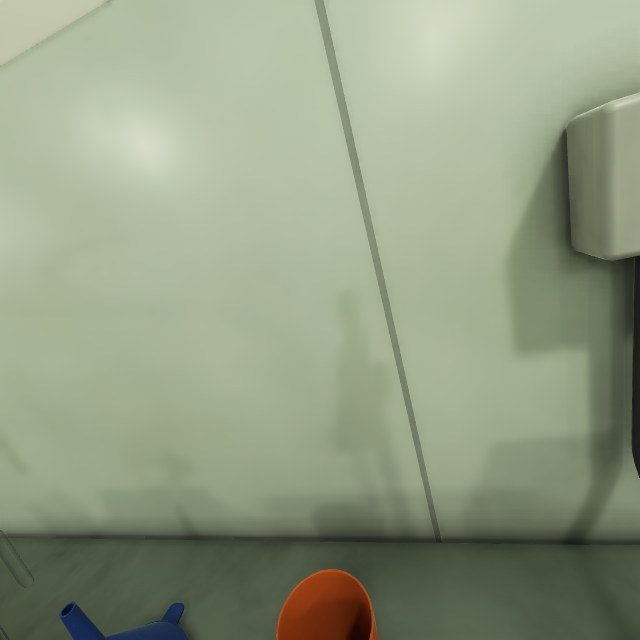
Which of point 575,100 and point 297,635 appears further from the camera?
point 297,635

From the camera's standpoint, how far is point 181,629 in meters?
0.35

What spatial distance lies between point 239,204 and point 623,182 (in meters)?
0.26

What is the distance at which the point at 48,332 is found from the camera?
1.279ft

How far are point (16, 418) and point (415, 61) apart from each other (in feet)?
2.07

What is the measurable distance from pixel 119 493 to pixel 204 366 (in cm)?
28.0

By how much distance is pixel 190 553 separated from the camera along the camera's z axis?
17.55 inches

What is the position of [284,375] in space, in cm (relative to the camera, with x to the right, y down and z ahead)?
(-3.7, 5.8, 34.1)

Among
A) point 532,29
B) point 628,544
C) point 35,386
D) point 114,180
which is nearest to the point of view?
point 532,29

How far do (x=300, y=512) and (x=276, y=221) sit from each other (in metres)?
0.35

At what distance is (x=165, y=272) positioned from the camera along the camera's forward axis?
1.074 feet

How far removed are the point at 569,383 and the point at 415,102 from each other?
260mm

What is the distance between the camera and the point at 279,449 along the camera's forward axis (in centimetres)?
37.8

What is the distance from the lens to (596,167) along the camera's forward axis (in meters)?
0.19

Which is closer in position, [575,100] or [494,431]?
[575,100]

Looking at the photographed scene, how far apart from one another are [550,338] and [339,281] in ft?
0.60

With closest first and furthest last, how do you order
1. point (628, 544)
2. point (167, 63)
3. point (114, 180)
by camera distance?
point (167, 63), point (114, 180), point (628, 544)

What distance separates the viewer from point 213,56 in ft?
0.83

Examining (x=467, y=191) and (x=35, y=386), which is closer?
(x=467, y=191)

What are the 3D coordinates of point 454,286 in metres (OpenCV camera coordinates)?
(0.112, -0.028, 0.274)

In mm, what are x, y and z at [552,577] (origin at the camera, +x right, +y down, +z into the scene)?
(221, 245, 312)

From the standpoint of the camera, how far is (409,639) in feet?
0.98

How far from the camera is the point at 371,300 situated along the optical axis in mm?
293
